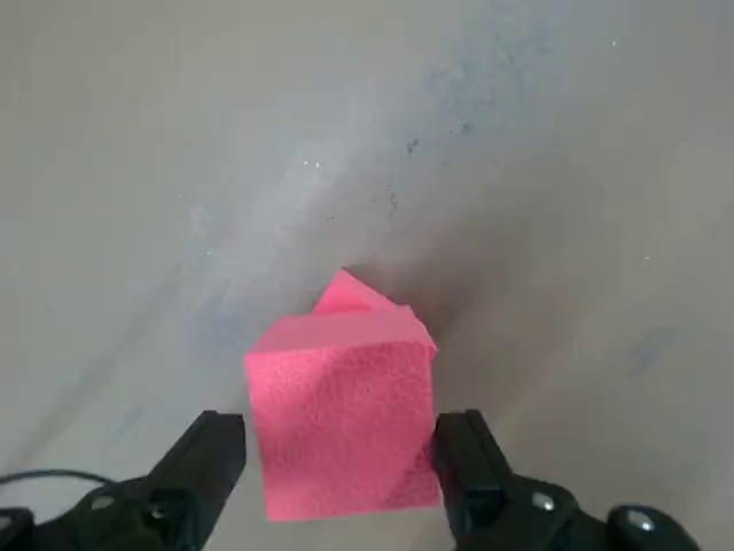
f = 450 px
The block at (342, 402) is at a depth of 14.2 centimetres.
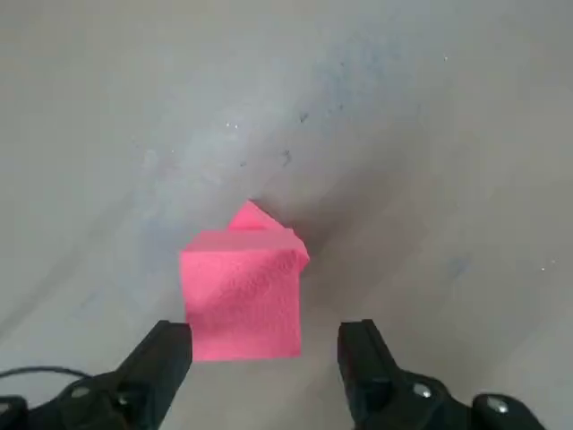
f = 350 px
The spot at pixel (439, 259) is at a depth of 30.8 centimetres.
